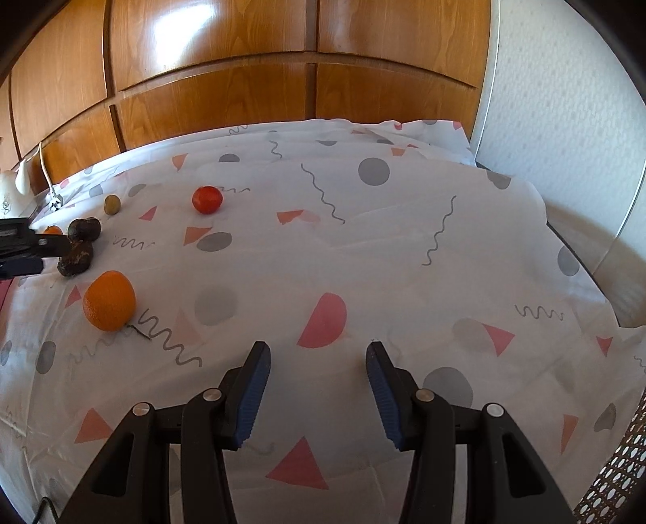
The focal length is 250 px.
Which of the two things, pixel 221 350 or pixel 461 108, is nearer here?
pixel 221 350

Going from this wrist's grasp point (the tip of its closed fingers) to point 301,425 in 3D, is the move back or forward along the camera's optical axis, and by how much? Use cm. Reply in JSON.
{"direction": "back", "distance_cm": 2.9}

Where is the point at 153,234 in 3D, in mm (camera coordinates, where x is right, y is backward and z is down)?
(-158, -199, -45)

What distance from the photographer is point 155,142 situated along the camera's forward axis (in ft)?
1.145

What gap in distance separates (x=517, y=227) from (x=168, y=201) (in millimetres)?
375

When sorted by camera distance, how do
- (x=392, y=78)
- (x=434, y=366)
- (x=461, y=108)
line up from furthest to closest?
(x=461, y=108) → (x=392, y=78) → (x=434, y=366)

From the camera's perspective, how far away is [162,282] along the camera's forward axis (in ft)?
0.519

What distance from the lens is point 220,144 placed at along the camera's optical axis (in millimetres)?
345

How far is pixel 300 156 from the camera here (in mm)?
287

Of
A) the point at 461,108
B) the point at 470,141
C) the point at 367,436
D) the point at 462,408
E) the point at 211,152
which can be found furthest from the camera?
the point at 470,141

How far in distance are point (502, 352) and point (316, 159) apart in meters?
0.242

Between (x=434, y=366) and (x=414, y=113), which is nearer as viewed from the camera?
(x=434, y=366)

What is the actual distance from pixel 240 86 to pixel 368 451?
501 millimetres

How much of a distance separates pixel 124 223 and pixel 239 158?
168 mm

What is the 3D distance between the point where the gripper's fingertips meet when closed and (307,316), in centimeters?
2.2

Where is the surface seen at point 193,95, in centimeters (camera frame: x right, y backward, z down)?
(-22.2, -30.8, -33.2)

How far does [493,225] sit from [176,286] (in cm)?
27.5

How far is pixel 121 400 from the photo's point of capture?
0.310 ft

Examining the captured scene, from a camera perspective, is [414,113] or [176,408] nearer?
[176,408]

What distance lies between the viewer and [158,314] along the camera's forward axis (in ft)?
0.457

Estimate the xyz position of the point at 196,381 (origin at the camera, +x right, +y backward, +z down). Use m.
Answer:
(-0.063, -0.111, 0.052)

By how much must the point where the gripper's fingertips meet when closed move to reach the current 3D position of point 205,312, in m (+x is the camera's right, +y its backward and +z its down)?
(-0.071, -0.013, -0.017)

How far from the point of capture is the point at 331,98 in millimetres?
365

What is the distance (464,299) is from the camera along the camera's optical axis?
15.3 cm

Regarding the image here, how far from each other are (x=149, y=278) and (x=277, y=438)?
0.486ft

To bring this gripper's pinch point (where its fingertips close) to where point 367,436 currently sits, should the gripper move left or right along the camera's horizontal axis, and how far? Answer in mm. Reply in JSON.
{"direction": "right", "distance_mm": 22}

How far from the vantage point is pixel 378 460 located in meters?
0.088
